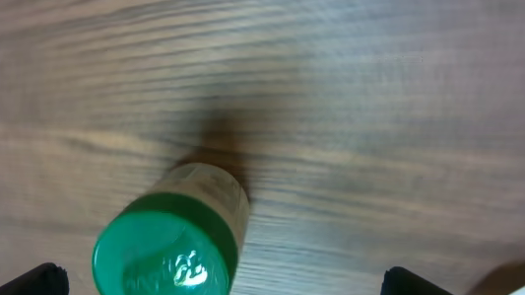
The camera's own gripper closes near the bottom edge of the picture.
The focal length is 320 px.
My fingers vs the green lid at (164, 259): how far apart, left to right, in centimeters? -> 2.7 centimeters to the left
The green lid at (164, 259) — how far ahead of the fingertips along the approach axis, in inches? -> approx. 1.3 inches
